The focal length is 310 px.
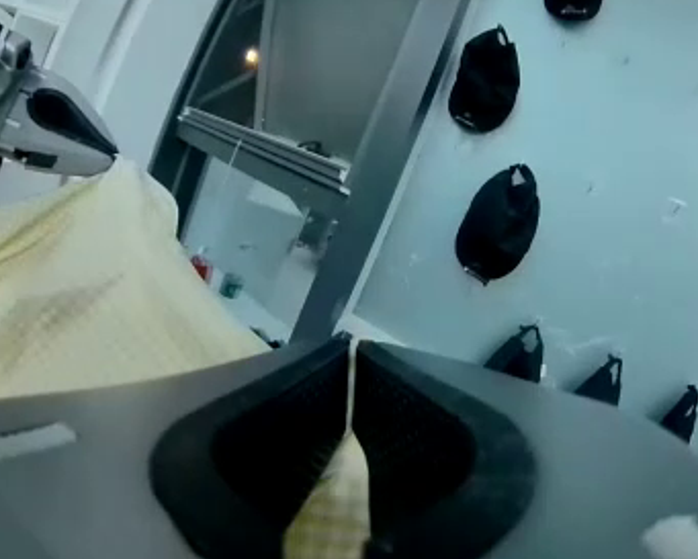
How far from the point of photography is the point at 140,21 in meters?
0.68

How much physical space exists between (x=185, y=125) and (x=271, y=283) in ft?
2.18

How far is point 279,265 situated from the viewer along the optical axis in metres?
1.10

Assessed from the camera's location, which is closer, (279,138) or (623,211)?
(623,211)

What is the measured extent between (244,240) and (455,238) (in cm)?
81.7

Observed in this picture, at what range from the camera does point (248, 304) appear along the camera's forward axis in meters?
1.20

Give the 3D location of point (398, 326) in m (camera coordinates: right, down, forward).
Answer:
(0.117, 0.115, 0.761)

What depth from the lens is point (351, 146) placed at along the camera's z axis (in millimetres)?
950

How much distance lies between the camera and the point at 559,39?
1.577 feet

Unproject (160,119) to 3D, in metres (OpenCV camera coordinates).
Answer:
(-0.733, -0.565, 0.968)

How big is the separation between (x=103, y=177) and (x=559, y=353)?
0.79 meters

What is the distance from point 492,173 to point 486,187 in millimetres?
52

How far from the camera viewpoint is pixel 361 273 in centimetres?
71.5

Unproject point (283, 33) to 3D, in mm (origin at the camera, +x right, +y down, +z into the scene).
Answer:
(-272, -945, 950)

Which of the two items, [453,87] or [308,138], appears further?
[308,138]

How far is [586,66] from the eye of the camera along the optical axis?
470mm

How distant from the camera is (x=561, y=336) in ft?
1.95

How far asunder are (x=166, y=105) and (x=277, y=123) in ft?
1.47

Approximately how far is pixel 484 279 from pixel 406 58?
512 mm

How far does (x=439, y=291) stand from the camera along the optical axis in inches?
27.77

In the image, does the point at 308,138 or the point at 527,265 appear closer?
the point at 527,265
